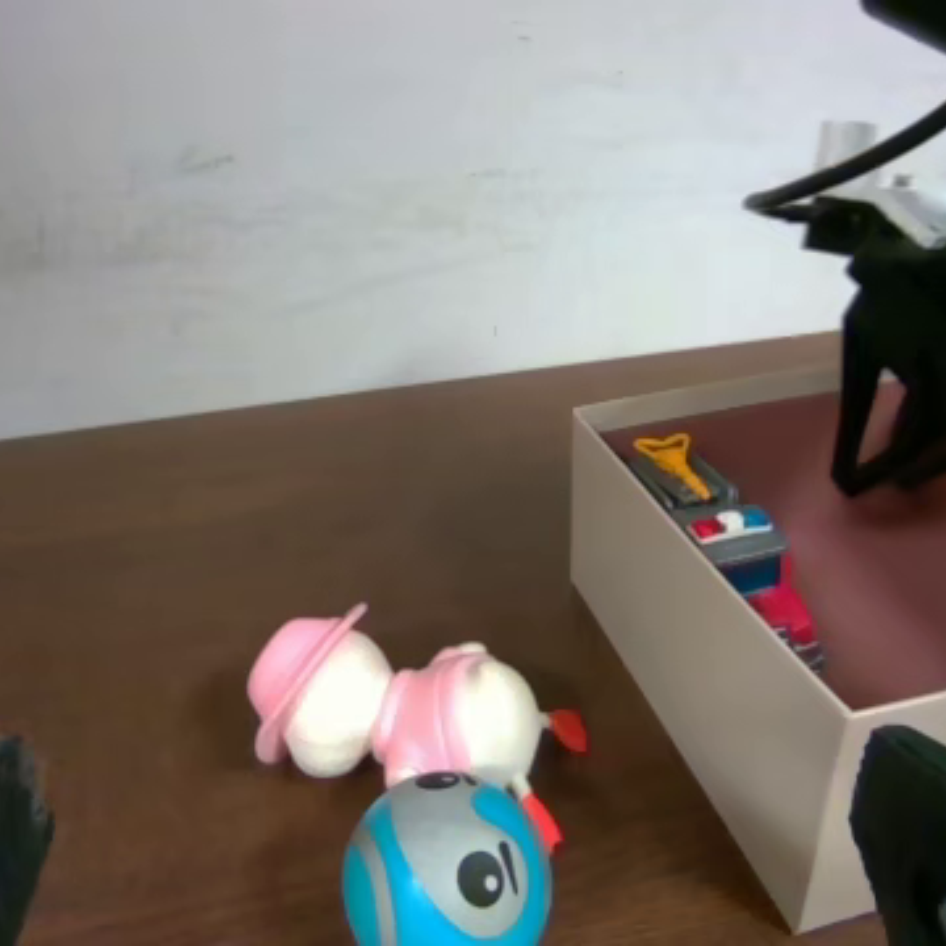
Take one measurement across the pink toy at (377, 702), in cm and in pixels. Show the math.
Physical size ≈ 10.2 cm
Edge pixels: (256, 666), (535, 750)
Size in the image = √((535 - 256)² + (750 - 666)²) = 291 px
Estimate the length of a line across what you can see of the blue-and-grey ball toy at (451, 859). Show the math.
Physical size ≈ 5.5 cm
Edge pixels: (345, 859), (547, 859)
Size in the image = 547 - 345 = 202 px
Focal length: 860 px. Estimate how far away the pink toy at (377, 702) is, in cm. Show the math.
Distance = focal length × physical size / size in the image = 860 × 10.2 / 291 = 30.1 cm
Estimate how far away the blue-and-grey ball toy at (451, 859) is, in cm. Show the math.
Distance = focal length × physical size / size in the image = 860 × 5.5 / 202 = 23.4 cm
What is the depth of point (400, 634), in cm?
38.8
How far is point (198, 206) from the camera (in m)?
0.555
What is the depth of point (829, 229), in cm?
34.6
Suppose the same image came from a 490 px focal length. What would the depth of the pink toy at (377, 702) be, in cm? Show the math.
Distance = focal length × physical size / size in the image = 490 × 10.2 / 291 = 17.2 cm
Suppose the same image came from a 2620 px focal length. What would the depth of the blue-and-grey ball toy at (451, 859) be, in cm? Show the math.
Distance = focal length × physical size / size in the image = 2620 × 5.5 / 202 = 71.3 cm
